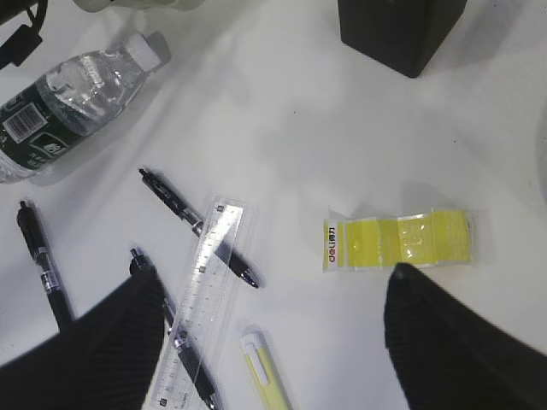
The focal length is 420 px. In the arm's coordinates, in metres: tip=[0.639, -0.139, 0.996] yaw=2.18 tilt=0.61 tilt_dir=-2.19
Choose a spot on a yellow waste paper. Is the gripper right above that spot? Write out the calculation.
Yellow waste paper: pixel (433, 238)
Where the gripper would land: (326, 259)
Offset right in the image ≈ 0.074 m
Offset up in the image ≈ 0.014 m
Image right, in the arm's axes = (cos(yaw), sin(yaw)) = (cos(2.18), sin(2.18)) = (-0.572, 0.820)
Image up, in the arm's axes = (-sin(yaw), cos(yaw)) = (-0.820, -0.572)
Move = offset right * image right + offset up * image up = 0.074 * (-0.572, 0.820) + 0.014 * (-0.820, -0.572) = (-0.054, 0.053) m
New position = tip + move = (0.639, -0.139) + (-0.054, 0.053) = (0.585, -0.086) m
Distance to move = sqrt((-0.054)^2 + 0.053^2) = 0.076 m
Lined up (within 0.02 m)? 0.076 >= 0.02, so no
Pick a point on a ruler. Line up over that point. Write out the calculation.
Ruler: pixel (173, 393)
Where the gripper would land: (326, 259)
Offset right in the image ≈ -0.119 m
Offset up in the image ≈ -0.100 m
Image right, in the arm's axes = (cos(yaw), sin(yaw)) = (cos(2.18), sin(2.18)) = (-0.572, 0.820)
Image up, in the arm's axes = (-sin(yaw), cos(yaw)) = (-0.820, -0.572)
Move = offset right * image right + offset up * image up = -0.119 * (-0.572, 0.820) + (-0.100) * (-0.820, -0.572) = (0.150, -0.040) m
New position = tip + move = (0.639, -0.139) + (0.150, -0.040) = (0.789, -0.179) m
Distance to move = sqrt(0.150^2 + (-0.040)^2) = 0.155 m
Lined up before moving (within 0.02 m)? 0.155 >= 0.02, so no
